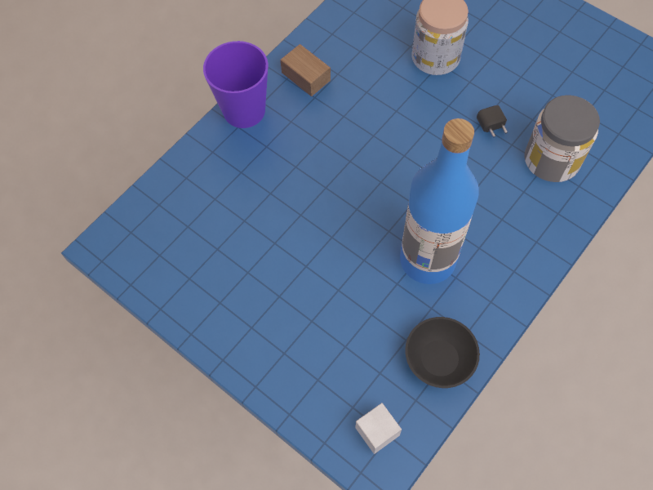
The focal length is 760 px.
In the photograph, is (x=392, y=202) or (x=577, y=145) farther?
(x=392, y=202)

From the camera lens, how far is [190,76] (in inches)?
82.41

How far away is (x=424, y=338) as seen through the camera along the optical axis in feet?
3.158

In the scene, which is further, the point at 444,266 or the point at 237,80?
the point at 237,80

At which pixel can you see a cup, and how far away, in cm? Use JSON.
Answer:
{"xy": [237, 75], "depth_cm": 110.8}

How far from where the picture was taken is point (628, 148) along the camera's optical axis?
109.0 centimetres

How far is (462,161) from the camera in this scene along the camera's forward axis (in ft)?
2.546

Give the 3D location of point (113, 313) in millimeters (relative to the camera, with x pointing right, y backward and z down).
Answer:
(-505, -1796, 161)

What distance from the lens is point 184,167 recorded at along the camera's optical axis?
3.579 feet

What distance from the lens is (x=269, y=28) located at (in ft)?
7.092

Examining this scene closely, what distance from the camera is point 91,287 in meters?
1.825

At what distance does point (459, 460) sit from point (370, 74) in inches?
35.19

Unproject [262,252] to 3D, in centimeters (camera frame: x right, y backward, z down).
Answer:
(-8.7, -102.9, 1.1)

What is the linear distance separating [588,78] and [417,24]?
11.00 inches

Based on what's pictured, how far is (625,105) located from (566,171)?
0.176 meters

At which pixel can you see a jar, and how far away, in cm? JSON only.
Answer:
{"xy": [439, 35], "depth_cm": 107.2}

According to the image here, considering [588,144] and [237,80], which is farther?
[237,80]

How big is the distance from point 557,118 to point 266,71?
1.288 feet

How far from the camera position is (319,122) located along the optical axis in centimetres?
112.0
